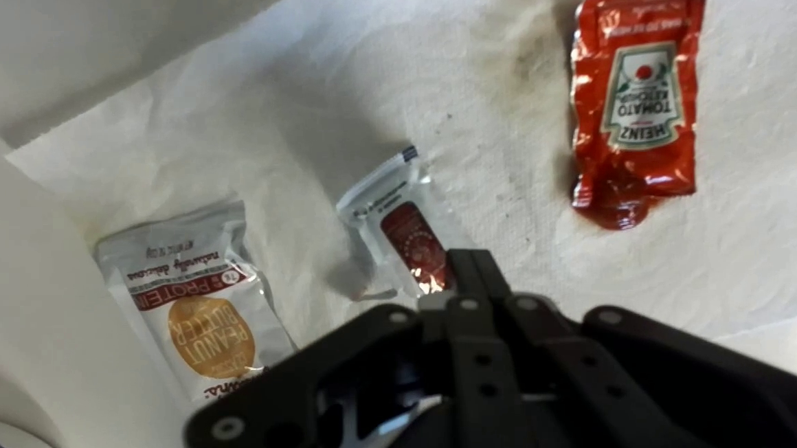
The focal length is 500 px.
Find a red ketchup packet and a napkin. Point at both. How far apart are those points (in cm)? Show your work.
Red ketchup packet: pixel (643, 104), depth ≈ 17.0 cm
Napkin: pixel (515, 192), depth ≈ 18.8 cm
Difference in the image plane ≈ 4.7 cm
Depth difference = 18.8 - 17.0 = 1.8 cm
Total distance = sqrt(difference in the image plane^2 + depth difference^2) = sqrt(4.7^2 + 1.8^2) = 5.0 cm
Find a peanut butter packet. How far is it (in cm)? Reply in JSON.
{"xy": [206, 303], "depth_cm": 20.8}
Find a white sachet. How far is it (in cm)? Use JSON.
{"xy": [407, 227], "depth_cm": 18.5}
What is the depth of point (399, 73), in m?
0.176
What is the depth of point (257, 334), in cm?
21.7
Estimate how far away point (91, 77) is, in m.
0.189
